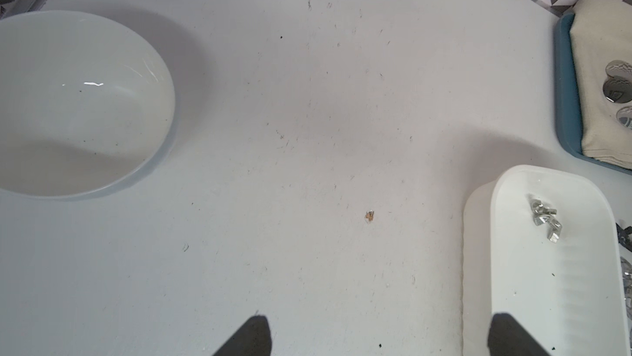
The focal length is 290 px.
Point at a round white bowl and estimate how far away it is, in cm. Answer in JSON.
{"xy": [52, 100], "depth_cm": 24.1}
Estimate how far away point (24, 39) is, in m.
0.21
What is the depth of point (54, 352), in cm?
21.3
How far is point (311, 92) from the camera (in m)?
0.32
